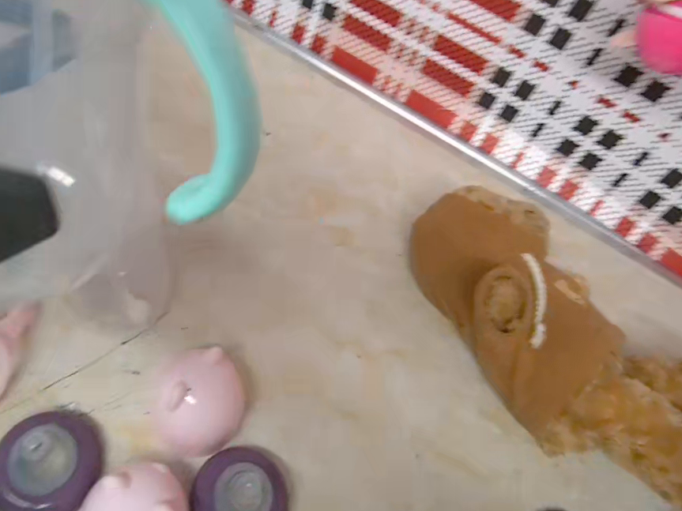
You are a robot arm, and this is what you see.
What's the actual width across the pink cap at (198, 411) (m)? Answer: About 0.06m across.
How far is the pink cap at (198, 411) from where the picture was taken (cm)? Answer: That's 36cm.
